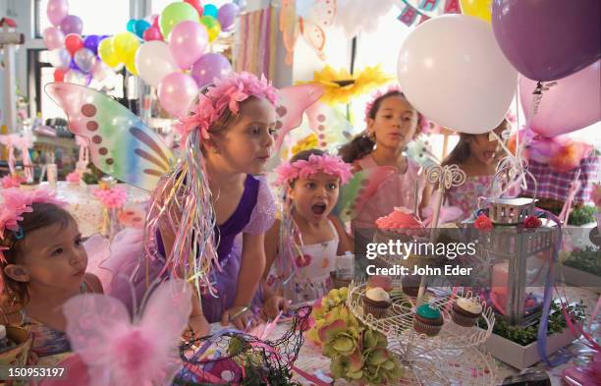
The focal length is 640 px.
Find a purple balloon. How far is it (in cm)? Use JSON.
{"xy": [210, 69], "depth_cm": 331.9}
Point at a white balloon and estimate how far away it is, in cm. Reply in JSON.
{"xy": [457, 74], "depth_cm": 162.4}
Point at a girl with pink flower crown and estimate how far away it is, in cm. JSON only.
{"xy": [218, 202], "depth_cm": 168.1}
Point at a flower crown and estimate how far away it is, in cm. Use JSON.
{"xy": [225, 100], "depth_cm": 158.4}
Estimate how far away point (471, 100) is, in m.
1.629
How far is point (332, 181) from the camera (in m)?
1.981
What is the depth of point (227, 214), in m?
1.703
